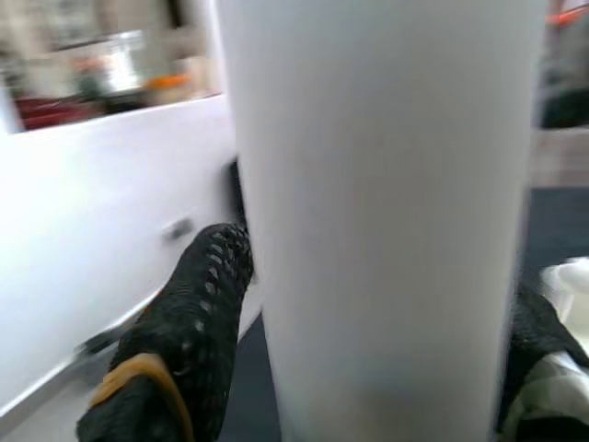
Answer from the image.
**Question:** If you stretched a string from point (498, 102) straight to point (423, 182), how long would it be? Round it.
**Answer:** roughly 1 inch

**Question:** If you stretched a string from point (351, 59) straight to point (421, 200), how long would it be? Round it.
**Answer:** roughly 1 inch

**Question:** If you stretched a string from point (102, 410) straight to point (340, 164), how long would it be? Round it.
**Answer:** roughly 3 inches

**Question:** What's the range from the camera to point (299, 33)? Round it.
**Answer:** roughly 2 inches

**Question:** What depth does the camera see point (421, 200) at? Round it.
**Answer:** roughly 2 inches

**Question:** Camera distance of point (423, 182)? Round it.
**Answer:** roughly 2 inches

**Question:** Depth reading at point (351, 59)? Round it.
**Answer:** roughly 2 inches

